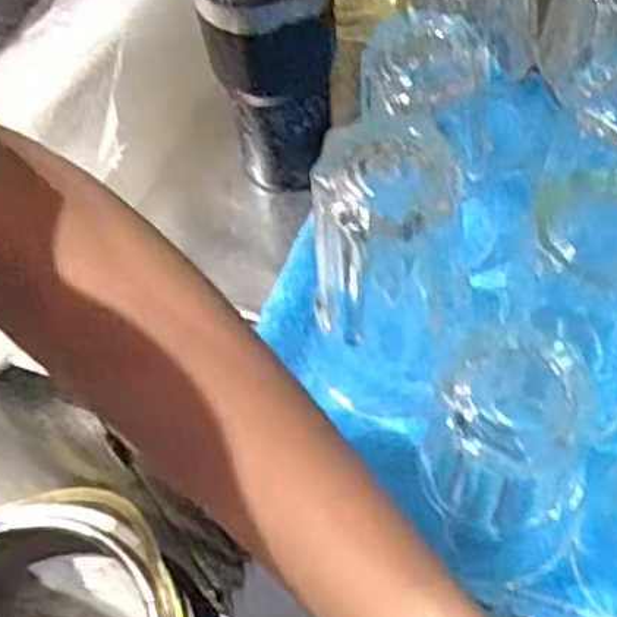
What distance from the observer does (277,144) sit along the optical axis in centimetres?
55.0

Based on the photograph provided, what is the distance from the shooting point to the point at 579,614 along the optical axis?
1.398ft

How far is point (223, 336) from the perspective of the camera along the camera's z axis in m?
0.28

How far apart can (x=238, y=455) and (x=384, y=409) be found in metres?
0.23

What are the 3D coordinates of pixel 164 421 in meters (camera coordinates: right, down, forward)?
(-0.043, 0.034, 0.274)

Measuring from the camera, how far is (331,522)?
0.26 meters

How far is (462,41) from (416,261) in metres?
0.11

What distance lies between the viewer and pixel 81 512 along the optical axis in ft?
2.42

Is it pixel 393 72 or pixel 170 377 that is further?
pixel 393 72

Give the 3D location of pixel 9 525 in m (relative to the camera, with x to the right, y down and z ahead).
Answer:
(-0.238, 0.172, 0.726)

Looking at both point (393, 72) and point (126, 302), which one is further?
point (393, 72)

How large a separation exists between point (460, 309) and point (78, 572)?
0.48 metres

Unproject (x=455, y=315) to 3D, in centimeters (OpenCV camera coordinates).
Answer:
(7.5, 0.3, 45.5)

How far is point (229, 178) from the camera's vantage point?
62.5 centimetres

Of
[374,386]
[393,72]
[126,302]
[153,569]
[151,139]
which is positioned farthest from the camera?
[153,569]

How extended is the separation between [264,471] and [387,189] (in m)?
0.17

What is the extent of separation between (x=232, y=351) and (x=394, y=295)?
19.7 centimetres

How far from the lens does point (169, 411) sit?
271 millimetres

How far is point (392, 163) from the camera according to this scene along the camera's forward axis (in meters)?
0.39

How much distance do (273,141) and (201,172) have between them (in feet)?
0.33

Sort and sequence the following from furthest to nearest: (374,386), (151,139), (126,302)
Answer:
(151,139), (374,386), (126,302)

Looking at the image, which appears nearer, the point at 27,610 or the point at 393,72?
the point at 393,72

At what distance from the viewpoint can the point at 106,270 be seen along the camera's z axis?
0.870 ft
